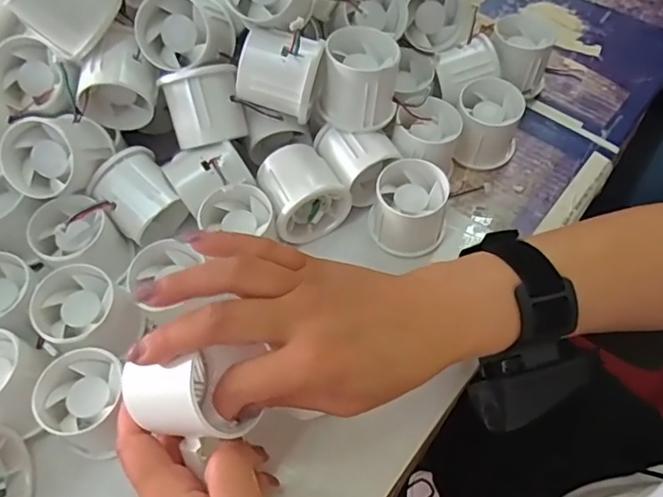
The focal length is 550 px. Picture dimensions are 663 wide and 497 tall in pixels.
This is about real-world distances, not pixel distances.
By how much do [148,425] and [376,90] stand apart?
0.250 metres

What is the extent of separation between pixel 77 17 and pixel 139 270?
170mm

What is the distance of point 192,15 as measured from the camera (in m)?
0.381

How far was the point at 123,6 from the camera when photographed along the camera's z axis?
397 mm

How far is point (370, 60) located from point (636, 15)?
0.335 meters

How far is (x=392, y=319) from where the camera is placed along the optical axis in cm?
26.5

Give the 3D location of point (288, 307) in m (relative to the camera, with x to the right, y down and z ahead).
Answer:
(-0.020, 0.028, 0.261)

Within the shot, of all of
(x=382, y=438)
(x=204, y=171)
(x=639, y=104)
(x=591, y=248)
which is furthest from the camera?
(x=639, y=104)

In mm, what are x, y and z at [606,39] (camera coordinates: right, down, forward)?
(267, -202, 531)

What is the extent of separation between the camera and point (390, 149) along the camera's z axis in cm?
39.8

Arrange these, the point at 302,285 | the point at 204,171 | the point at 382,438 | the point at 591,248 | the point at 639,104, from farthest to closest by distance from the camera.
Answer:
the point at 639,104
the point at 204,171
the point at 382,438
the point at 591,248
the point at 302,285

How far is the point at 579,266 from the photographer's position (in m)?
0.317

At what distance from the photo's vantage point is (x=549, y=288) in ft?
0.942

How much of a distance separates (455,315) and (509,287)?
0.119 feet

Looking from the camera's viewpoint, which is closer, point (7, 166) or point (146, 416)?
point (146, 416)

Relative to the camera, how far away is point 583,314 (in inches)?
12.58

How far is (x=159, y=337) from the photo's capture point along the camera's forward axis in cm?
25.9

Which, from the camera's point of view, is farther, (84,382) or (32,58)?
(32,58)

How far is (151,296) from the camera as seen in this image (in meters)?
0.262

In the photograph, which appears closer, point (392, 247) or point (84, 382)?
point (84, 382)

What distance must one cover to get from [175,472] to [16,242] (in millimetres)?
212

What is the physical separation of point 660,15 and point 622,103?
142 mm

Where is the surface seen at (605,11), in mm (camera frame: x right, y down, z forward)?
(276, -238, 550)
